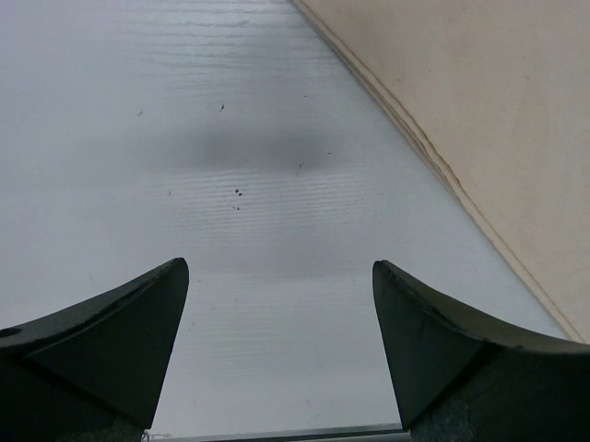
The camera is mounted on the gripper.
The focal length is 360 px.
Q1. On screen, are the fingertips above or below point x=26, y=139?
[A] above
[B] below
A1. B

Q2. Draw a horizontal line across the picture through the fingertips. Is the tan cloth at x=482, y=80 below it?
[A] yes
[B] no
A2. B

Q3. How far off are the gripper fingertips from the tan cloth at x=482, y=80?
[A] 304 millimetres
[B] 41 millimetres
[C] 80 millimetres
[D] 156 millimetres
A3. D

